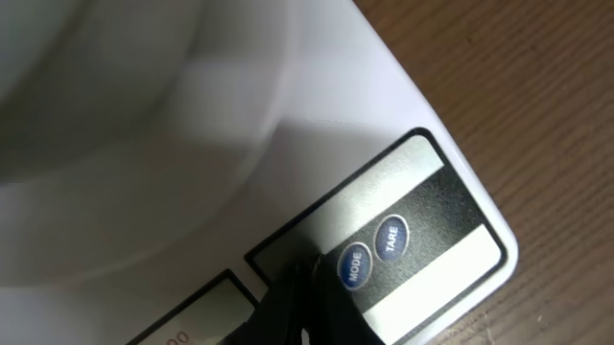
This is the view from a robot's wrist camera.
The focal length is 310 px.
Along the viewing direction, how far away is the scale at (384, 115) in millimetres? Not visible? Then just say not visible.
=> 95mm
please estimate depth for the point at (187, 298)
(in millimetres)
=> 93mm
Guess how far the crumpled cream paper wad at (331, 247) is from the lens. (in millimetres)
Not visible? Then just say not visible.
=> not visible
